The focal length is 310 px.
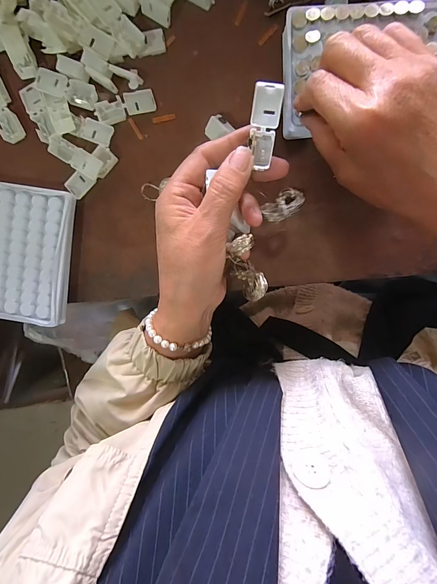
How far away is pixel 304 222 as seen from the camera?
11.80 inches

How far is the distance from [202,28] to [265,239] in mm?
202

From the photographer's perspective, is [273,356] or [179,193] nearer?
[179,193]

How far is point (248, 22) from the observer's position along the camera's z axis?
0.913ft

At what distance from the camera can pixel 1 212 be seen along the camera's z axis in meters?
0.297

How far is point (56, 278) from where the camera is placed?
0.973 ft

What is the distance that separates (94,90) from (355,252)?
0.964 feet

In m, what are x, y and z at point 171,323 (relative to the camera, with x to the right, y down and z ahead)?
(-0.037, 0.025, 0.240)

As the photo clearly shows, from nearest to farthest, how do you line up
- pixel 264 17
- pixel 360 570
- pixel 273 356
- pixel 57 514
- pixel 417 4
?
1. pixel 360 570
2. pixel 57 514
3. pixel 417 4
4. pixel 264 17
5. pixel 273 356

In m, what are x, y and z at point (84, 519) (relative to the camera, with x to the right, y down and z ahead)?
(-0.081, 0.137, 0.185)

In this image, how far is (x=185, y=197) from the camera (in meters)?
0.228

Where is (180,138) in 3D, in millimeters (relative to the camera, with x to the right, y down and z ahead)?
(-37, -148, 296)

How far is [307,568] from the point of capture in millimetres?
168

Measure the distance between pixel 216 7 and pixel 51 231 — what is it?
25.6cm

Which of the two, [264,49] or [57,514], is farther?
[264,49]

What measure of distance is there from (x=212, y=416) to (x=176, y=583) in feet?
0.331

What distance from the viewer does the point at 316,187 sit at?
0.965ft

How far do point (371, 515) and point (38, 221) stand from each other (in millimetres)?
350

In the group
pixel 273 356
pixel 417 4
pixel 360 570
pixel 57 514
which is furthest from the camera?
pixel 273 356

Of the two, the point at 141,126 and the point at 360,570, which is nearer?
the point at 360,570

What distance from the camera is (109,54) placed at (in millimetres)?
276

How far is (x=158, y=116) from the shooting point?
29.3cm

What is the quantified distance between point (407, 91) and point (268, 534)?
0.264 m
